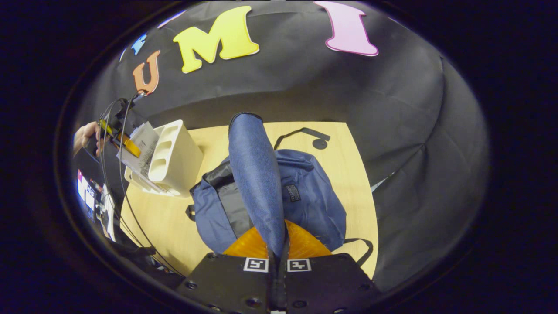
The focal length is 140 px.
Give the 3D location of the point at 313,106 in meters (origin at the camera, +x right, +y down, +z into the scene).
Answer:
(0.150, -0.284, 0.496)

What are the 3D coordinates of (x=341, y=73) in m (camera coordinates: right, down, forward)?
(0.219, -0.360, 0.331)

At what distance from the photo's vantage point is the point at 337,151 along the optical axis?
0.481m

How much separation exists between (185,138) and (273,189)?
1.479 ft

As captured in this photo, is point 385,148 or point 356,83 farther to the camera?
point 385,148

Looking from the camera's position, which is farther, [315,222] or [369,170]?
[369,170]

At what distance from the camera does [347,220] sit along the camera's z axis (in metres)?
0.336

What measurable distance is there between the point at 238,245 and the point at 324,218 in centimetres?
25.6

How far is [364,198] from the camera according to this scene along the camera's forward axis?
14.40 inches

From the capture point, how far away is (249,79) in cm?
40.1

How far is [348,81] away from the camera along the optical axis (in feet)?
1.159

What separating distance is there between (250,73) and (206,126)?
395 mm

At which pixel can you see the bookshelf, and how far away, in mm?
(174, 161), 359 mm

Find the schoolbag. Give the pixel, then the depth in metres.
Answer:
(314, 200), 0.331 metres

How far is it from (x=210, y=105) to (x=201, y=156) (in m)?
0.253

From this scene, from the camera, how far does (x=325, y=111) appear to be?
514mm

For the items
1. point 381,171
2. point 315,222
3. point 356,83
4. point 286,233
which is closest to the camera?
point 286,233

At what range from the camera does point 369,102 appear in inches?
16.08

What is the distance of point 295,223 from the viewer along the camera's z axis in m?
0.306
